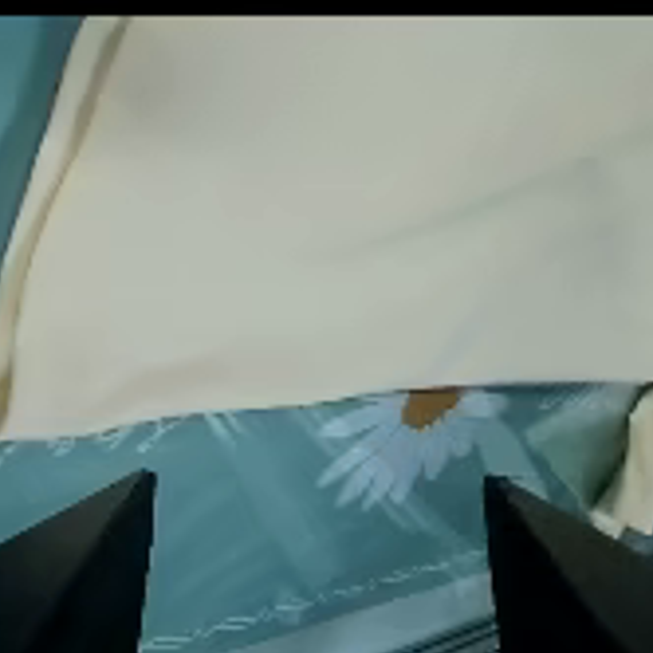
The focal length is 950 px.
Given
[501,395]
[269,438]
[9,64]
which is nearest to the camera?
[9,64]

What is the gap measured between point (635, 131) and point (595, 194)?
2.5cm

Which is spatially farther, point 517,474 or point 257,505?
point 517,474

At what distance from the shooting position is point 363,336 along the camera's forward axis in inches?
11.90

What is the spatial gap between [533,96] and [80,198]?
0.147 metres

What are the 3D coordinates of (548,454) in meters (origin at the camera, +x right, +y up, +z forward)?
(0.109, -0.063, 0.463)

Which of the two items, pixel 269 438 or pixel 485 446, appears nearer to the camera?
pixel 269 438

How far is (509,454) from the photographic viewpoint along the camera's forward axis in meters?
0.433

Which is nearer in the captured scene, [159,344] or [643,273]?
[159,344]

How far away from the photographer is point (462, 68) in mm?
260

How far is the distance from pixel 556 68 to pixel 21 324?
17.4 centimetres

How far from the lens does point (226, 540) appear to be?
1.071 ft

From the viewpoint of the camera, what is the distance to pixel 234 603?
1.163 feet

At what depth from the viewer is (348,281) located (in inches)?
11.13

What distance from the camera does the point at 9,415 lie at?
22.9cm

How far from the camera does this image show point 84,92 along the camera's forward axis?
0.638ft

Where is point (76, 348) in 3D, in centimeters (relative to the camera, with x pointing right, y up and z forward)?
(-6.1, -0.5, 23.1)

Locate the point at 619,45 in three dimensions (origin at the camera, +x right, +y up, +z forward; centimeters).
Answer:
(9.3, 8.9, 30.2)

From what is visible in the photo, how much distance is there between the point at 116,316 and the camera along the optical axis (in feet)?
0.767

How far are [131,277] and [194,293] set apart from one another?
0.021 m

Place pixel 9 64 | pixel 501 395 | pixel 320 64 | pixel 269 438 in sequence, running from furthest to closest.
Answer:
pixel 501 395 > pixel 269 438 > pixel 320 64 > pixel 9 64

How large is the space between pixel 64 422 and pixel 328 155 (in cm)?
9.7
